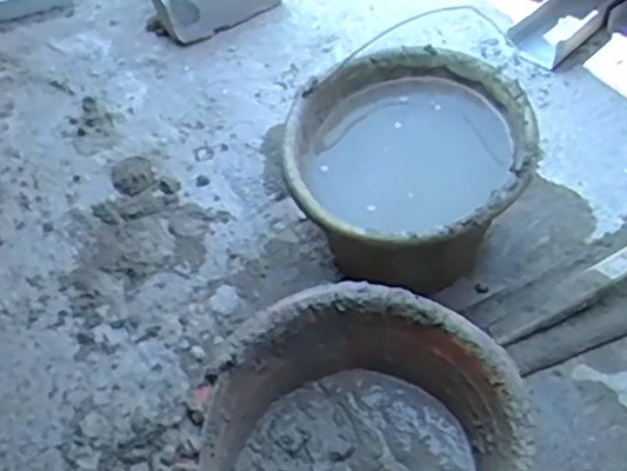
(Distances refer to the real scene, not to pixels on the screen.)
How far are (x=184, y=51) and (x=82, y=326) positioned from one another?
0.443 metres

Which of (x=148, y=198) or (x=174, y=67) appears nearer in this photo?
(x=148, y=198)

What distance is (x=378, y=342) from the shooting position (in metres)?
0.629

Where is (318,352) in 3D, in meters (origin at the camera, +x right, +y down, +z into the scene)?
(0.004, 0.100, 0.628)

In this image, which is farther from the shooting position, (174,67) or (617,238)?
(174,67)

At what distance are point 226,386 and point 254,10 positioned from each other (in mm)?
653

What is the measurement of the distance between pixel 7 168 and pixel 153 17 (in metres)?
0.309

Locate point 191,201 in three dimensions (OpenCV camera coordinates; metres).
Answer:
(-0.146, -0.040, 0.885)

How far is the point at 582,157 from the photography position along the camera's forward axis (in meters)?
0.907

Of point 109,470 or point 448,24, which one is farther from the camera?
point 448,24

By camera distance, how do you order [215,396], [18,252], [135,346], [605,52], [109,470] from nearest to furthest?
[215,396] < [109,470] < [135,346] < [18,252] < [605,52]

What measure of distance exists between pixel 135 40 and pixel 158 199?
0.298 meters

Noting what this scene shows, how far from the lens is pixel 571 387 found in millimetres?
728

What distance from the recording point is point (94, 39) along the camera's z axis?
1070mm

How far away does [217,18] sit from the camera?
1.014 metres

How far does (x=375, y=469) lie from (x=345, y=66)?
0.389m

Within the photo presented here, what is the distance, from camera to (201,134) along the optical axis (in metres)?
0.951

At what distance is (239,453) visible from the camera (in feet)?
1.953

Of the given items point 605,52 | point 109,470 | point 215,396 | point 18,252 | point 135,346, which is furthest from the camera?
point 605,52

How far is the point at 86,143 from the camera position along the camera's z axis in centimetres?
95.1

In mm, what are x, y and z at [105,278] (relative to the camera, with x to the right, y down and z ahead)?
(-232, 48, 828)

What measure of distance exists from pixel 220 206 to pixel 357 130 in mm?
198

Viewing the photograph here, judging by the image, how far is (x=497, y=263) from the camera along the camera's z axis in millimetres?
810
